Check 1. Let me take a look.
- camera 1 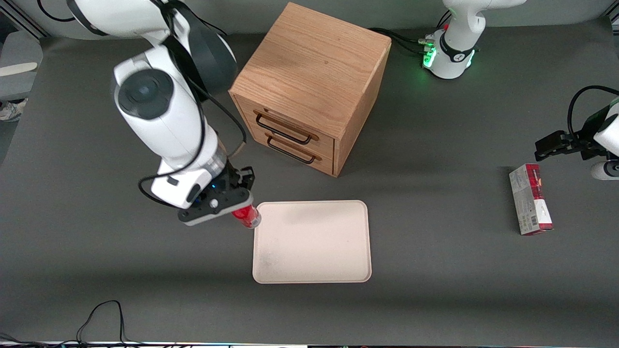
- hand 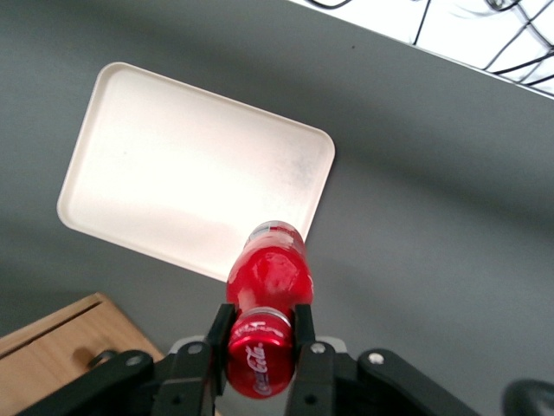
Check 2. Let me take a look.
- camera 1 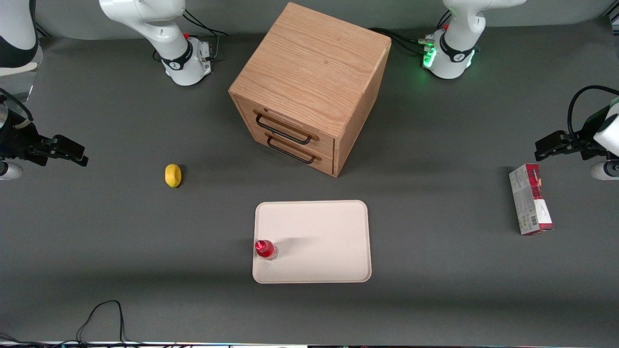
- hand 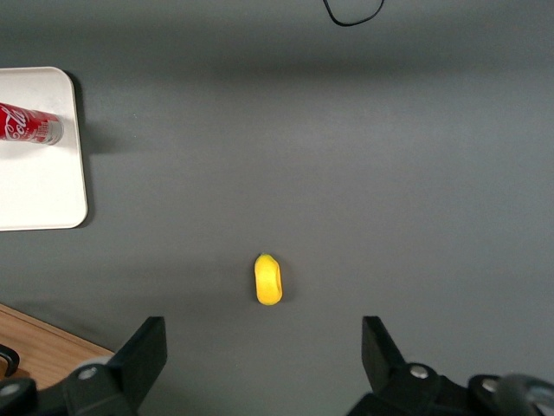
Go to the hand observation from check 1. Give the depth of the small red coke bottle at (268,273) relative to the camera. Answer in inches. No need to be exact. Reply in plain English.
Estimated at 7 in.
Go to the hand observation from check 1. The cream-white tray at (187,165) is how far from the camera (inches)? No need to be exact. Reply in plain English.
Looks like 20 in.
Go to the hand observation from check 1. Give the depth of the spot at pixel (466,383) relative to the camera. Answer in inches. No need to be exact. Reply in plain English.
That's 21 in.
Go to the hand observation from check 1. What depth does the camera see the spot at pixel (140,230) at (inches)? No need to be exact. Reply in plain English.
It's about 21 in away.
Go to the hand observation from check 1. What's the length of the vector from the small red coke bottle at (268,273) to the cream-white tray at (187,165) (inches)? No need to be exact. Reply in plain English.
It comes to 15 in.
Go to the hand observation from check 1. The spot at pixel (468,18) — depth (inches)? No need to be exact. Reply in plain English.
About 20 in from the camera.
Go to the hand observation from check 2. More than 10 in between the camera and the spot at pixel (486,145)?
yes
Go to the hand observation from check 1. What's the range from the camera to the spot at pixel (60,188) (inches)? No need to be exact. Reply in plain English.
The camera is 20 in from the spot at pixel (60,188).
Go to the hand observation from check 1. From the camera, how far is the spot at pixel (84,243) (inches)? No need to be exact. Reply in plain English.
Looks like 21 in.
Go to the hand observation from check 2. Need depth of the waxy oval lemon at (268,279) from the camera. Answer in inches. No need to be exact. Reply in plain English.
Estimated at 21 in.
